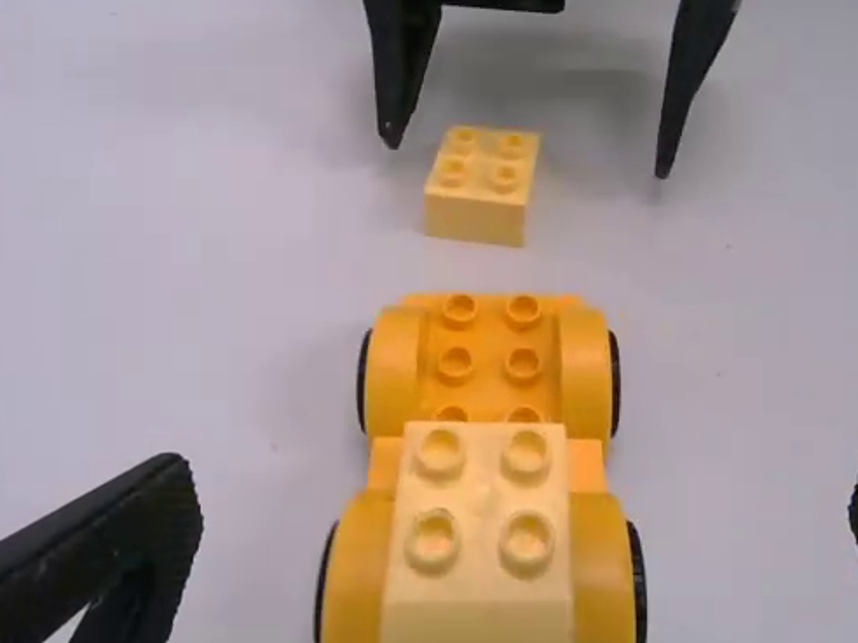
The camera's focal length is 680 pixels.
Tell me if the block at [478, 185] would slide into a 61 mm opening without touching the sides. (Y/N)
Y
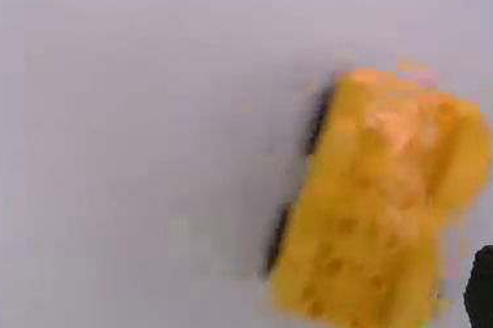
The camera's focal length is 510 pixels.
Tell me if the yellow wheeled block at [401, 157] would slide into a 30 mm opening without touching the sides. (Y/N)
N
